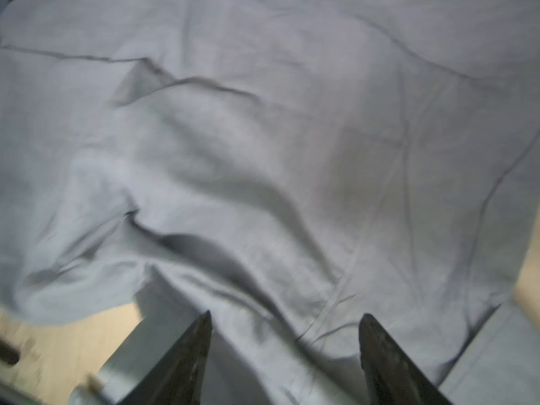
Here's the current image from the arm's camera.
* **point (135, 229) distance from viewpoint:** 22.5 centimetres
* **3D dist point (360, 17) to point (168, 122):** 16.6 centimetres
* **point (530, 121) depth from viewpoint:** 12.4 centimetres
* **measured depth of point (168, 122):** 20.3 centimetres
* **far object point (360, 17) vs point (208, 332):** Point (360, 17)
* **point (277, 369) z-depth:** 18.0 centimetres
* **depth at point (346, 37):** 15.9 centimetres
